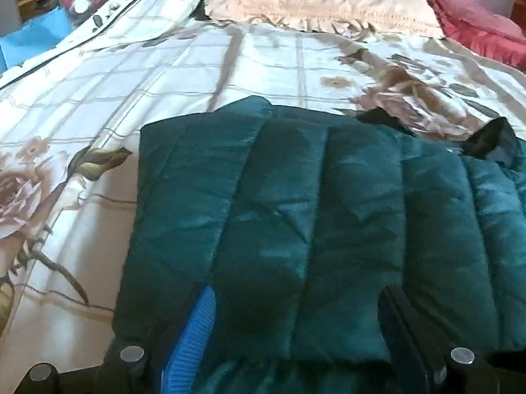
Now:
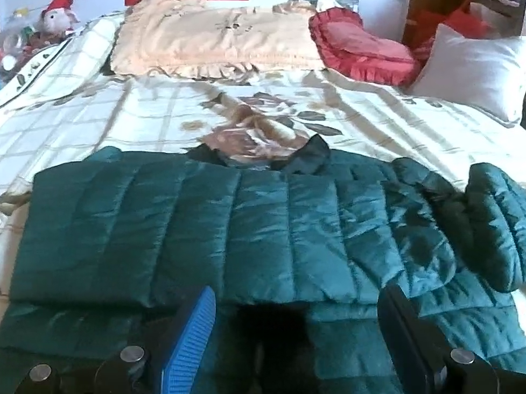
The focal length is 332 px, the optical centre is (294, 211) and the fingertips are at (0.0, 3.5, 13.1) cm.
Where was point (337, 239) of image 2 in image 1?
out of view
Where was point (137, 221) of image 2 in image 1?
[358, 221]
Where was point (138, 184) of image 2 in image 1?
[339, 161]
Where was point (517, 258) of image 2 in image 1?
out of view
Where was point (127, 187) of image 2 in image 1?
[322, 164]
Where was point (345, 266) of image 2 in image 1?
out of view
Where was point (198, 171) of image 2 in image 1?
[417, 150]
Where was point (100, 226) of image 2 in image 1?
[296, 223]
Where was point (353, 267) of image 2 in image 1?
out of view
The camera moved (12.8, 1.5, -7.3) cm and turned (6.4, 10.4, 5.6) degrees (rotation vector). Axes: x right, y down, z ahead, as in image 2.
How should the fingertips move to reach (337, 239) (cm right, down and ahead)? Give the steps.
Same point in image 1: out of view, so can't triangulate
Depth by eye ≈ 27.3 cm
Right of the camera = (x - centre x) × depth / focal length = (337 - 294) × 27.3 / 332 = 3.5 cm
Down from the camera = (y - centre y) × depth / focal length = (239 - 211) × 27.3 / 332 = 2.3 cm
From the fingertips = (right, down, depth) - fingertips = (3.5, 2.3, 27.3) - (0.0, 3.5, 13.1) = (3.5, -1.2, 14.2) cm
Between the fingers? no
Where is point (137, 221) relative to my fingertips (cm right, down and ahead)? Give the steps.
Same point in image 1: (358, 221)
Lens distortion: too large to triangulate
Depth by eye ≈ 24.4 cm
Right of the camera ≈ -12.6 cm
Down from the camera ≈ 0.8 cm
From the fingertips = (right, down, depth) - fingertips = (-12.6, 0.8, 24.4) - (0.0, 3.5, 13.1) = (-12.6, -2.7, 11.3) cm
Between the fingers? no
